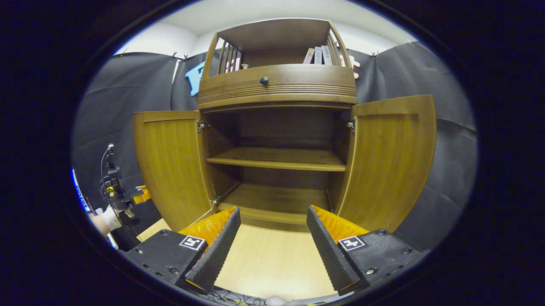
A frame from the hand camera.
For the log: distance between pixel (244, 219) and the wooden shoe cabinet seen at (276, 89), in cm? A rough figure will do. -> 68 cm
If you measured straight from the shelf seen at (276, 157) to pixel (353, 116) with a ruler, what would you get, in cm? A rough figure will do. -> 33 cm
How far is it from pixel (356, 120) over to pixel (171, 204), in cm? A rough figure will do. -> 64 cm
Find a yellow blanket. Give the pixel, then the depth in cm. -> I'd need a view that shows the yellow blanket, and this one doesn't.
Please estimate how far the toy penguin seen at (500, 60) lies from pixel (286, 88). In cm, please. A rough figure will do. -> I can't find the toy penguin in this picture.
